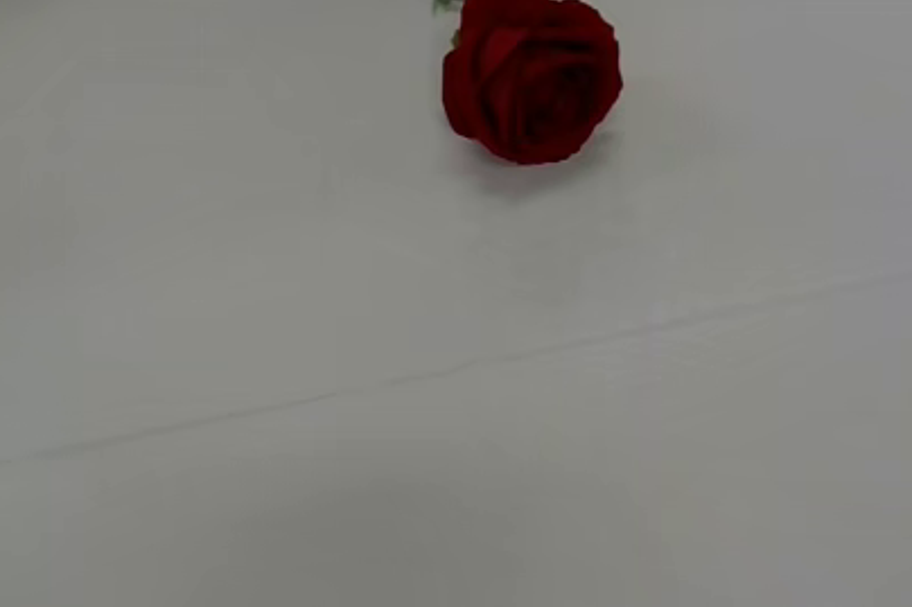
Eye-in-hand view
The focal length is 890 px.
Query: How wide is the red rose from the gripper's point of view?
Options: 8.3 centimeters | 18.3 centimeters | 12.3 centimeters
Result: 8.3 centimeters
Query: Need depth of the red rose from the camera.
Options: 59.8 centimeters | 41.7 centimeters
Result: 41.7 centimeters
